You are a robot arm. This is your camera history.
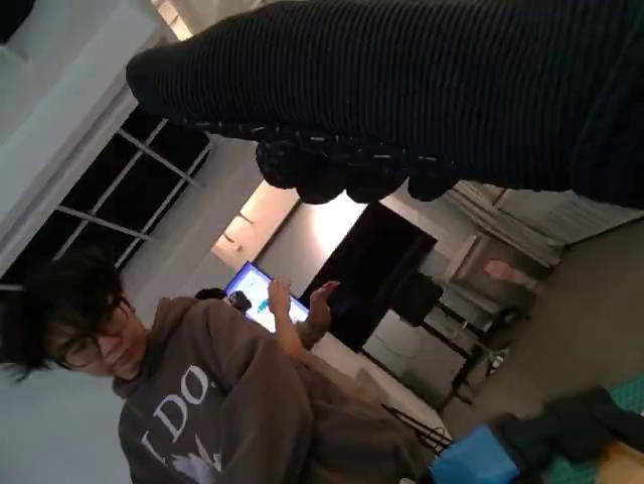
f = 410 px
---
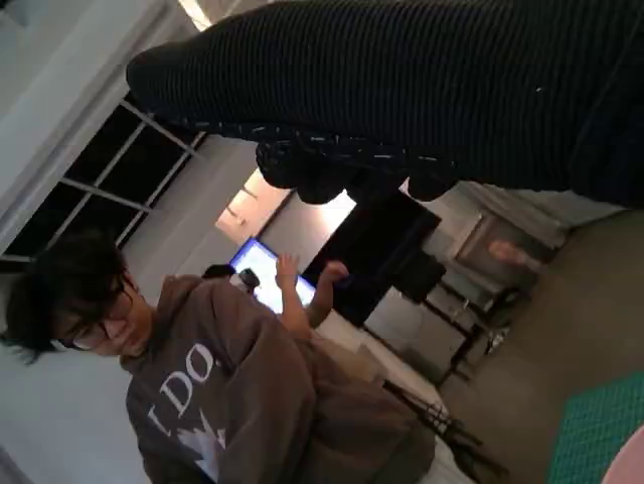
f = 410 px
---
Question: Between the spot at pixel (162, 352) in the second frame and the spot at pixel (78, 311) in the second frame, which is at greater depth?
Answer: spot at pixel (162, 352) in the second frame

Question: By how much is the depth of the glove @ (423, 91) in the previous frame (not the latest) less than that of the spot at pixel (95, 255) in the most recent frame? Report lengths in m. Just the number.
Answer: 0.580

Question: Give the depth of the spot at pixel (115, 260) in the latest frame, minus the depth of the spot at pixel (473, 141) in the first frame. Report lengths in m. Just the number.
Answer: 0.611

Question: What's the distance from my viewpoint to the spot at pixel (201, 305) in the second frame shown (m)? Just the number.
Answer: 0.756

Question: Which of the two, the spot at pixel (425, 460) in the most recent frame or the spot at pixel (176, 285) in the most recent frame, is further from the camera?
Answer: spot at pixel (176, 285) in the most recent frame

